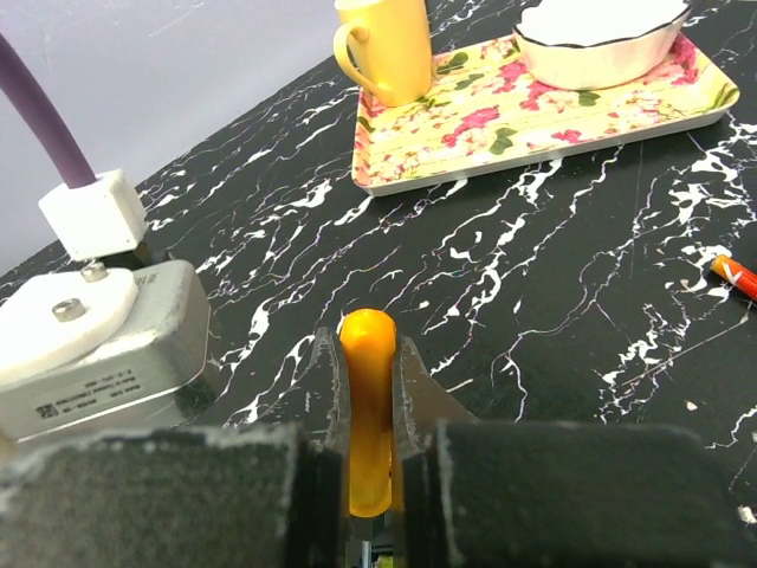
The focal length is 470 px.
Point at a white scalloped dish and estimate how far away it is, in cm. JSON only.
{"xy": [613, 26], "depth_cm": 41.8}
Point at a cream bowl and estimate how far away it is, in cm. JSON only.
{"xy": [616, 62], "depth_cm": 37.0}
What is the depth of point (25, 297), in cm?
10.2
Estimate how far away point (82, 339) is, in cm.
8.7
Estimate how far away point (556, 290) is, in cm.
28.4
